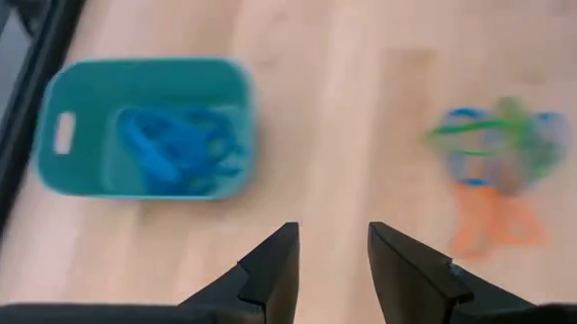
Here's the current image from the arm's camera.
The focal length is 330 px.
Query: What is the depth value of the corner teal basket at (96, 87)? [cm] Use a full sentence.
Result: Seen from the camera, the corner teal basket at (96, 87) lies at a depth of 26.7 centimeters.
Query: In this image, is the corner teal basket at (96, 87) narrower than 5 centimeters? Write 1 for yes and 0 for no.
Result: 0
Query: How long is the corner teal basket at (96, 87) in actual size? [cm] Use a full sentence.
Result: The estimated length of the corner teal basket at (96, 87) is 15.7 centimeters.
